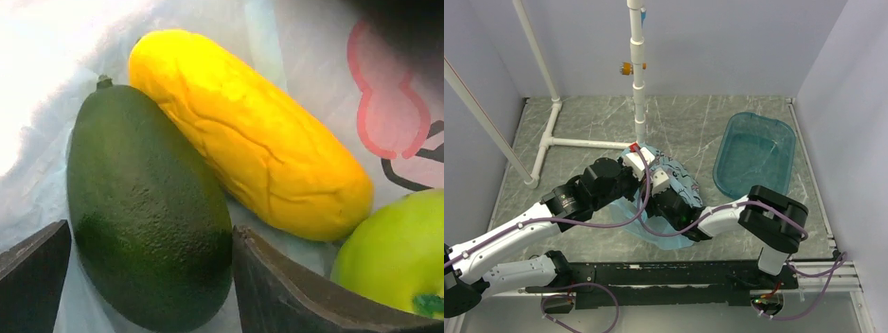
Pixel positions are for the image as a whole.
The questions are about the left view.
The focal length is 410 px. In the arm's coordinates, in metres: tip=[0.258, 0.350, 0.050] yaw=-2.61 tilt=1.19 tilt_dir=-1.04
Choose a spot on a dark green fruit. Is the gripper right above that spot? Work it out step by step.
Dark green fruit: pixel (149, 206)
Spot straight below the gripper: (147, 232)
Gap right in the image ≈ 0.001 m
Gap up in the image ≈ 0.004 m
Image right, in the arm's axes = (cos(yaw), sin(yaw)) = (cos(-2.61), sin(-2.61)) = (-0.862, -0.507)
Image up, in the arm's axes = (-sin(yaw), cos(yaw)) = (0.507, -0.862)
Move = gap right × image right + gap up × image up = 0.001 × (-0.862, -0.507) + 0.004 × (0.507, -0.862) = (0.001, -0.004) m
Target = tip + move = (0.258, 0.350) + (0.001, -0.004) = (0.259, 0.346) m
Length of the move = √(0.001² + (-0.004)²) = 0.004 m
Lined up (within 0.02 m)? 0.004 < 0.02, so yes
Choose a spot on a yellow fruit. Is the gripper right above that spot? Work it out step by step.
Yellow fruit: pixel (251, 136)
Spot straight below the gripper: (147, 232)
Gap right in the image ≈ 0.037 m
Gap up in the image ≈ 0.032 m
Image right, in the arm's axes = (cos(yaw), sin(yaw)) = (cos(-2.61), sin(-2.61)) = (-0.862, -0.507)
Image up, in the arm's axes = (-sin(yaw), cos(yaw)) = (0.507, -0.862)
Move = gap right × image right + gap up × image up = 0.037 × (-0.862, -0.507) + 0.032 × (0.507, -0.862) = (-0.016, -0.046) m
Target = tip + move = (0.258, 0.350) + (-0.016, -0.046) = (0.242, 0.304) m
Length of the move = √((-0.016)² + (-0.046)²) = 0.049 m
Lined up (within 0.02 m)? 0.049 ≥ 0.02, so no
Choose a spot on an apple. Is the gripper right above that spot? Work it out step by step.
Apple: pixel (441, 250)
Spot straight below the gripper: (147, 232)
Gap right in the image ≈ 0.089 m
Gap up in the image ≈ -0.011 m
Image right, in the arm's axes = (cos(yaw), sin(yaw)) = (cos(-2.61), sin(-2.61)) = (-0.862, -0.507)
Image up, in the arm's axes = (-sin(yaw), cos(yaw)) = (0.507, -0.862)
Move = gap right × image right + gap up × image up = 0.089 × (-0.862, -0.507) + (-0.011) × (0.507, -0.862) = (-0.082, -0.036) m
Target = tip + move = (0.258, 0.350) + (-0.082, -0.036) = (0.176, 0.314) m
Length of the move = √((-0.082)² + (-0.036)²) = 0.090 m
Lined up (within 0.02 m)? 0.090 ≥ 0.02, so no
